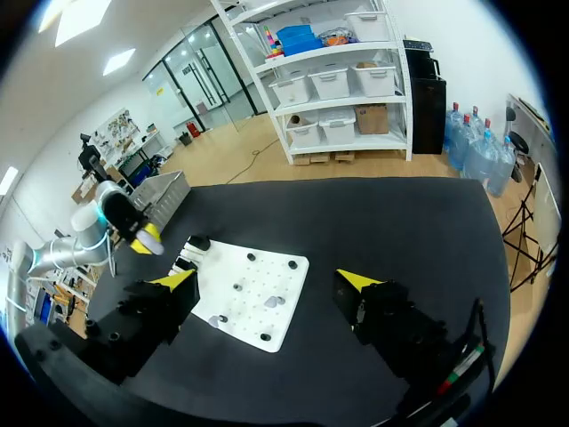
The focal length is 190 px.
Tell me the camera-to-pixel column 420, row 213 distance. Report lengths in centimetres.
25
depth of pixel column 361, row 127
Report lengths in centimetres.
142
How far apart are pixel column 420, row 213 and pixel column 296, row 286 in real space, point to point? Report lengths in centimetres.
25
